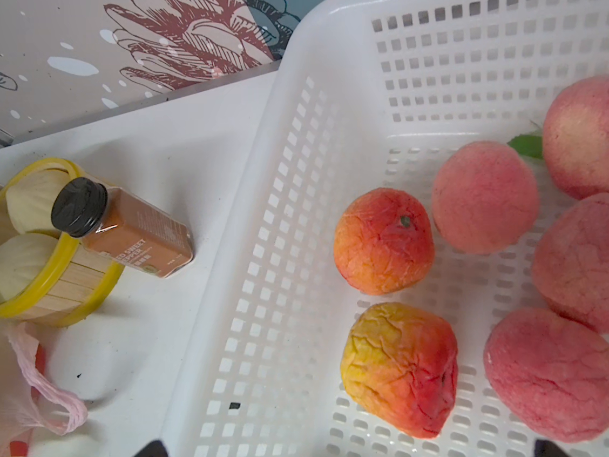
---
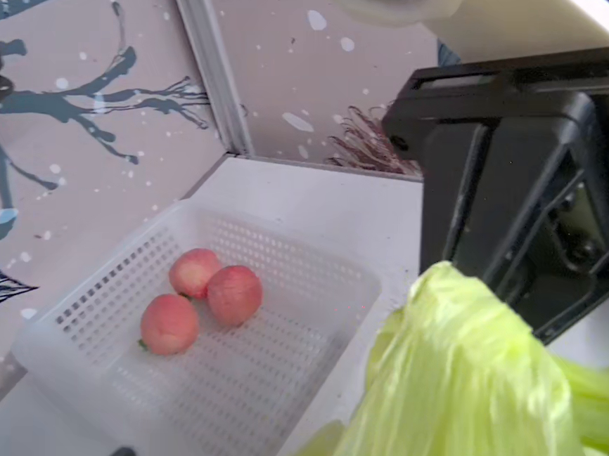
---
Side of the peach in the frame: left.
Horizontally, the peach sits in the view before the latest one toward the right.
